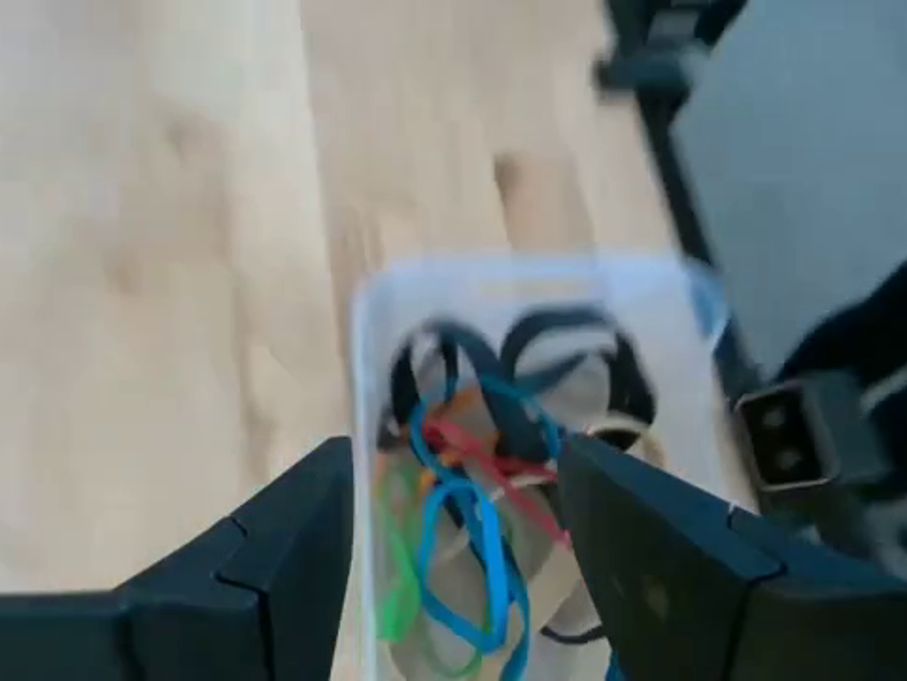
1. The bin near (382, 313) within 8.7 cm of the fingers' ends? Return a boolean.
false
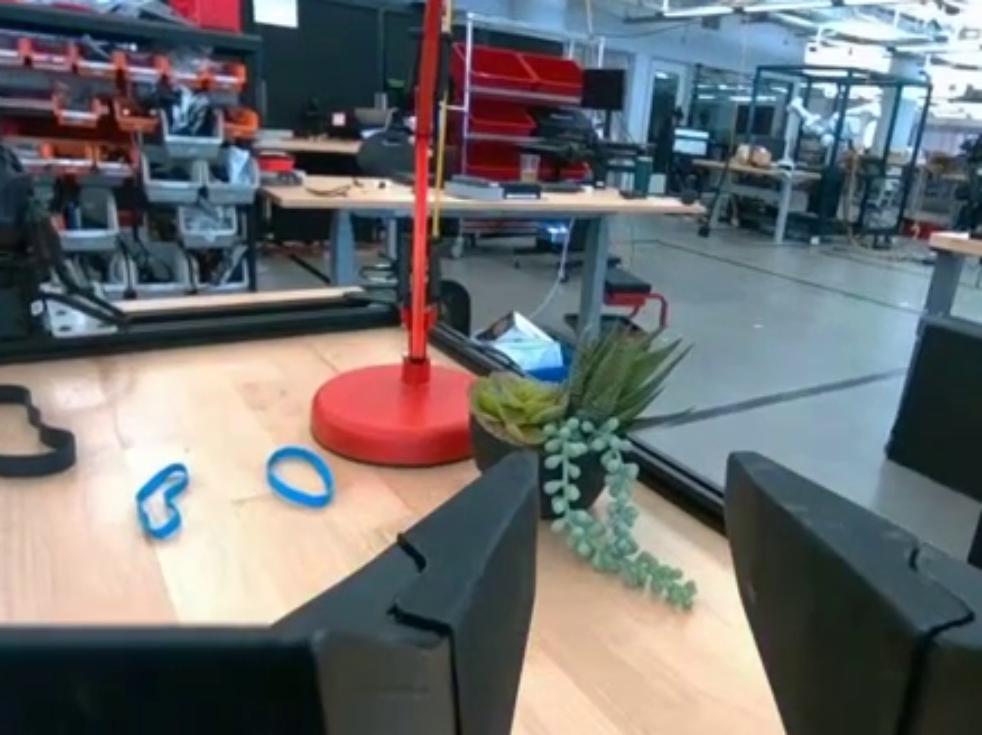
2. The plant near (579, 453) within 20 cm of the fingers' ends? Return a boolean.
false
